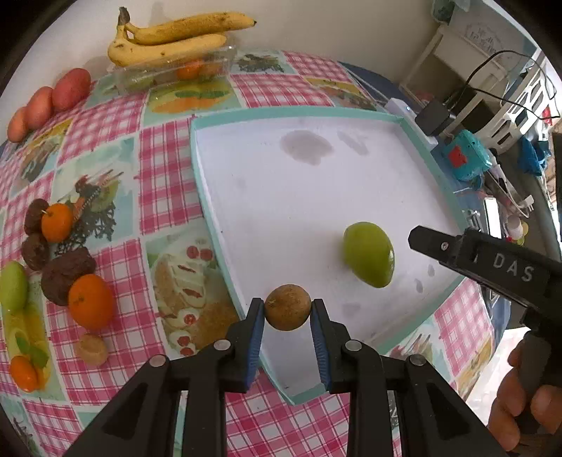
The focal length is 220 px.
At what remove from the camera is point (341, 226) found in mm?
185

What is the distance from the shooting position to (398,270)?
0.189m

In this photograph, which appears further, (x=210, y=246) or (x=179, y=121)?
(x=179, y=121)

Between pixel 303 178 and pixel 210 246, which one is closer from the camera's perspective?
pixel 210 246

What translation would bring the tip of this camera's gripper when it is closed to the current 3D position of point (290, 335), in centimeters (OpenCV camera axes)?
(0.5, 2.9, 1.6)

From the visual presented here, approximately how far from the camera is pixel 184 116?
18.3 centimetres

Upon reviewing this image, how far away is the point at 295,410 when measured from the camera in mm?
128

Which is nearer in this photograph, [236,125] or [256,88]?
[236,125]

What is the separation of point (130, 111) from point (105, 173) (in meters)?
0.096

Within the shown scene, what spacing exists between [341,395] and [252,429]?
0.074m

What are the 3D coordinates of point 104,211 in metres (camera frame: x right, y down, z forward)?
(-0.158, -0.032, 0.139)

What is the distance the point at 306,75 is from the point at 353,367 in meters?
0.405

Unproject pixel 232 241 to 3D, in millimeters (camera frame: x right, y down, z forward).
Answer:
(-39, -4, 157)

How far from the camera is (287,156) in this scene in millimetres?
195

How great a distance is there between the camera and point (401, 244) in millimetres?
199

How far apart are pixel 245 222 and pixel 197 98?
0.179 metres

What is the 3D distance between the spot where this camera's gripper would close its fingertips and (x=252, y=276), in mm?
35

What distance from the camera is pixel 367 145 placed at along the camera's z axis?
0.770 ft

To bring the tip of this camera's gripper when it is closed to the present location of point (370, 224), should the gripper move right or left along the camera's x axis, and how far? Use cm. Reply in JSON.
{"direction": "right", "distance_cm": 6.6}

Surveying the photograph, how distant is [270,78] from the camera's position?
25.2cm

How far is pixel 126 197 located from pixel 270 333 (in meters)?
0.166

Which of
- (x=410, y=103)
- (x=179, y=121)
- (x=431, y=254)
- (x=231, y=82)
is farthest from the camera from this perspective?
(x=410, y=103)

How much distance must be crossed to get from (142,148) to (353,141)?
236 mm

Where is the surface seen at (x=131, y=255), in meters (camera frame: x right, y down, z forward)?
(-0.118, 0.006, 0.136)

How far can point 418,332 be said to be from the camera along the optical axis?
0.175 m

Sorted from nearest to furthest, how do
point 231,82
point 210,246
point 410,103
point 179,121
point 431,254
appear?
1. point 431,254
2. point 210,246
3. point 179,121
4. point 231,82
5. point 410,103

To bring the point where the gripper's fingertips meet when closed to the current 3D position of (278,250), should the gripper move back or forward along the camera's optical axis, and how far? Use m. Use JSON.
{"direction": "forward", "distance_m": 0.033}
